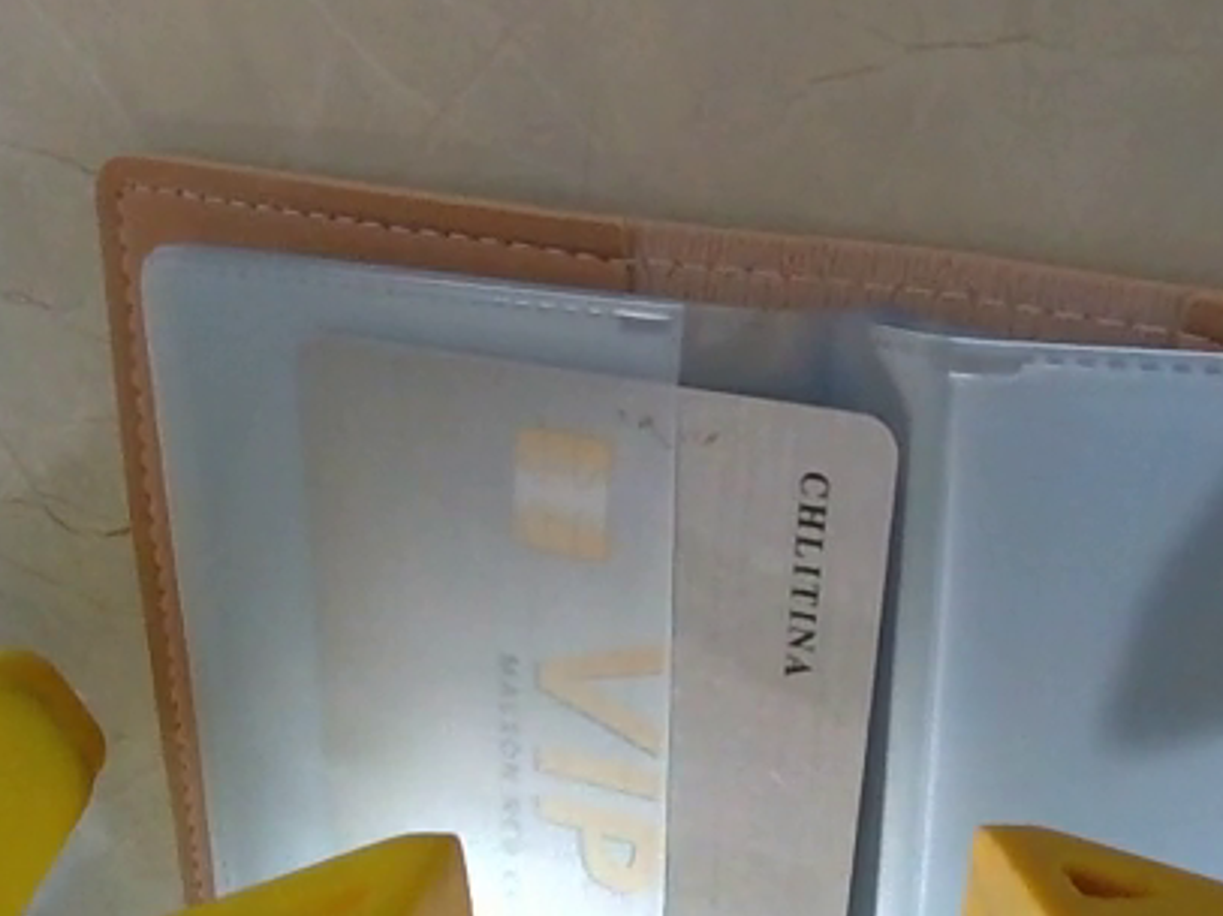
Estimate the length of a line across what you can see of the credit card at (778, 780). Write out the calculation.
True size ≈ 1.7 cm
Edge pixels: (669, 778), (858, 782)
Size in the image = √((858 - 669)² + (782 - 778)²) = 189 px
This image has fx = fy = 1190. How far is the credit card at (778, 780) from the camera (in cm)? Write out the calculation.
Distance from the camera = focal length × true size / size in the image = 1190 × 1.7 / 189 = 10.7 cm
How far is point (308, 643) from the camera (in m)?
0.114
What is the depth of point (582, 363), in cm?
9.7
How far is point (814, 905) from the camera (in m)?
0.105
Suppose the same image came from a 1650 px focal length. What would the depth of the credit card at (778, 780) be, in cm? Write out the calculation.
Distance from the camera = focal length × true size / size in the image = 1650 × 1.7 / 189 = 14.8 cm
